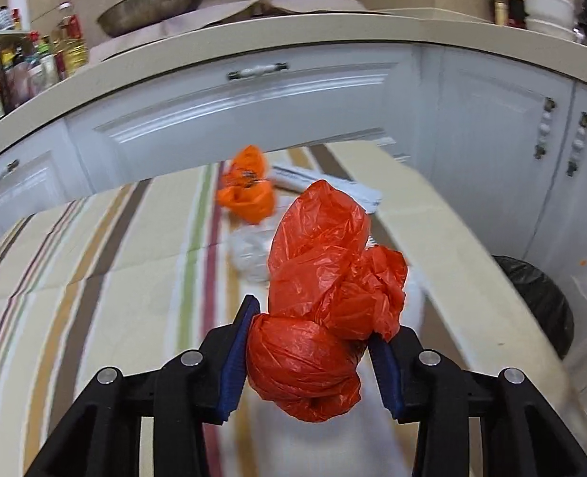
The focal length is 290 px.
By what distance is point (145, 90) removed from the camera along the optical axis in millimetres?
441

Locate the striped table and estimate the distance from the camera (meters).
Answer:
(75, 285), 0.258 meters

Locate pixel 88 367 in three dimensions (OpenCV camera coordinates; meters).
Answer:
(-0.171, 0.107, 0.180)

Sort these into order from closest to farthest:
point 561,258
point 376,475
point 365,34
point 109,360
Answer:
1. point 376,475
2. point 109,360
3. point 561,258
4. point 365,34

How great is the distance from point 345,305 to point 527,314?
18.2 cm

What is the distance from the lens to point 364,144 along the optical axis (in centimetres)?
43.3

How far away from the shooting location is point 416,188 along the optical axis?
0.317 meters

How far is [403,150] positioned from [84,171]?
785 mm

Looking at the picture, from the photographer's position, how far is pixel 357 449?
127 millimetres

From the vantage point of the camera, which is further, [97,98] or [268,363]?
[97,98]

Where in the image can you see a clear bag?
[250,252]

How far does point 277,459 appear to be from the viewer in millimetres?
129

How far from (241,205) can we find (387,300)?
0.701ft

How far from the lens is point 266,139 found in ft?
1.944

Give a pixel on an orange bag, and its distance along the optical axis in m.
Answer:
(248,192), 0.284 m

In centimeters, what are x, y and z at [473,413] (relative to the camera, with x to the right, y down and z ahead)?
(5.0, 5.1, 6.1)

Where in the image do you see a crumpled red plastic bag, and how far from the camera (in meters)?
(326, 299), 0.098 meters

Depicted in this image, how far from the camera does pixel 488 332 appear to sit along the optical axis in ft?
0.541

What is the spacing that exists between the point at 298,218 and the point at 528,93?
21.56 inches

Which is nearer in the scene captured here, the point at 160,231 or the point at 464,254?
the point at 464,254

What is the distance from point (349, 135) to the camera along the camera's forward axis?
2.162 ft
